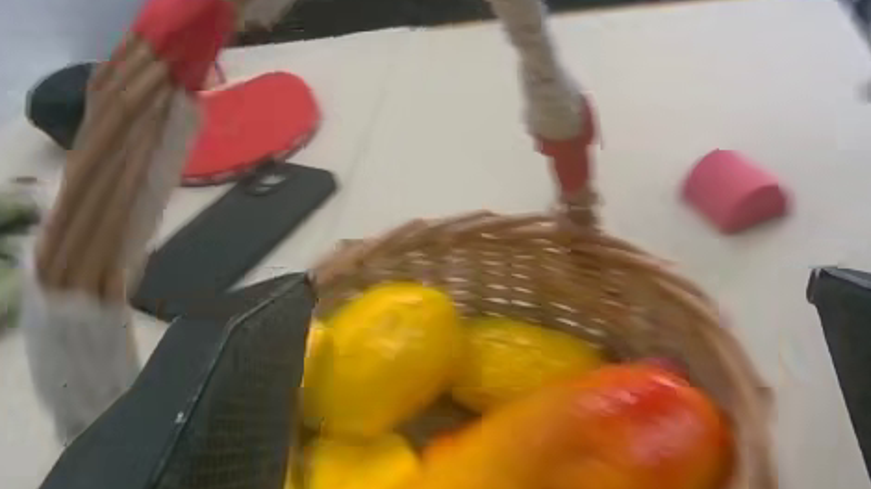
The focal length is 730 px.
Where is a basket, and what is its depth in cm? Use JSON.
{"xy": [549, 267], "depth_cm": 31.7}
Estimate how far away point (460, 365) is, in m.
0.319
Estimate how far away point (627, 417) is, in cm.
22.4
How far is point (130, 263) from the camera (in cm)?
16.9
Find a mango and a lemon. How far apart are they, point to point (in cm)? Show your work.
Mango: pixel (599, 469), depth ≈ 21.7 cm
Lemon: pixel (393, 341), depth ≈ 29.7 cm
Offset in the image plane ≈ 7.6 cm
Depth offset = 29.7 − 21.7 = 8.0 cm
Total distance = √(offset in the image plane² + depth offset²) = √(7.6² + 8.0²) = 11.0 cm
